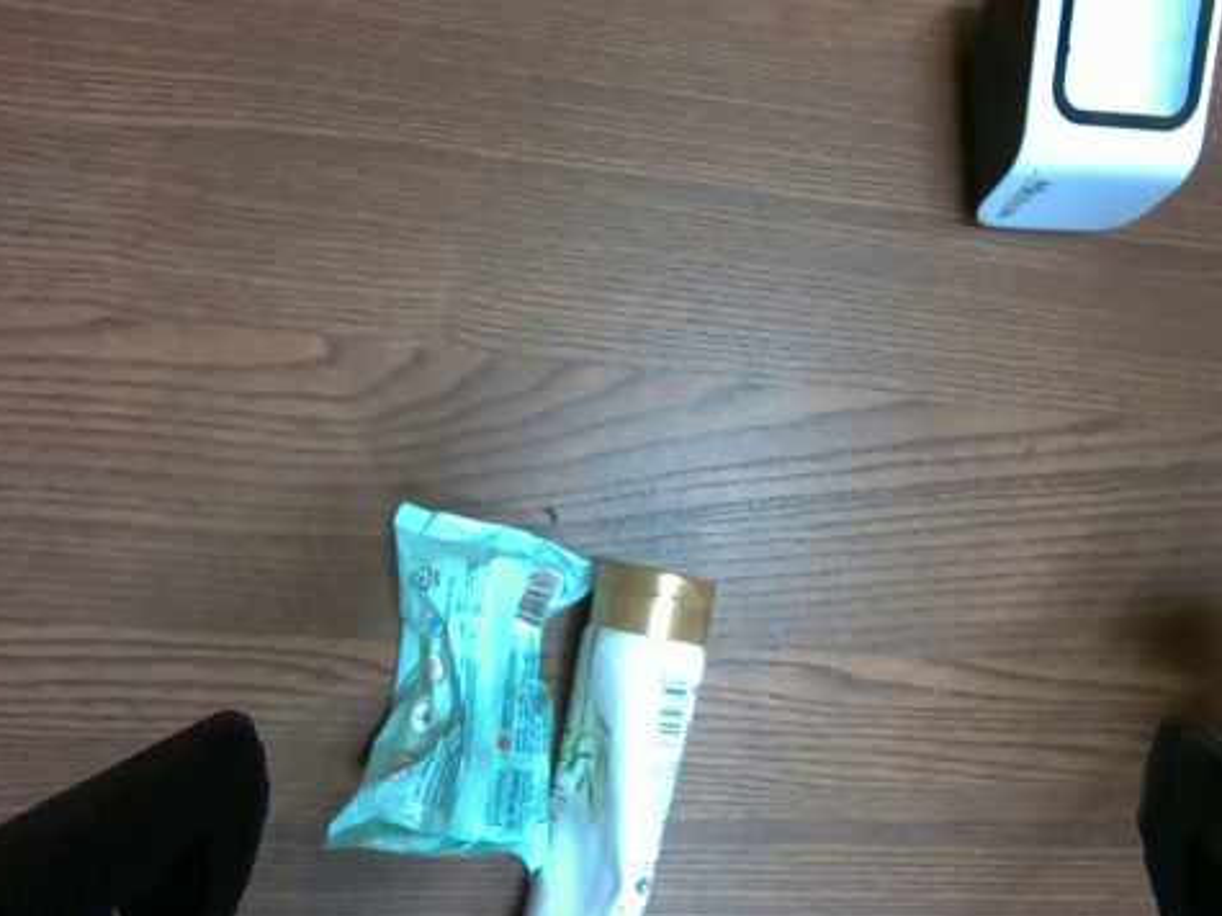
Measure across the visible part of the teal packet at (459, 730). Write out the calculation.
True size ≈ 12.3 cm
Edges: (434, 853), (502, 529)
Apparent size = √((502 − 434)² + (853 − 529)²) = 331 px
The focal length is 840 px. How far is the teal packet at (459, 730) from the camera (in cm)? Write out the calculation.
Distance from the camera = focal length × true size / apparent size = 840 × 12.3 / 331 = 31.2 cm
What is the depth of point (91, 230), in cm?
33.0
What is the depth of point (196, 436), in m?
0.330
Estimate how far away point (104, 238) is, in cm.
33.1
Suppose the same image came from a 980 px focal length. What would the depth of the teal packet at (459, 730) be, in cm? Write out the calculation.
Distance from the camera = focal length × true size / apparent size = 980 × 12.3 / 331 = 36.4 cm
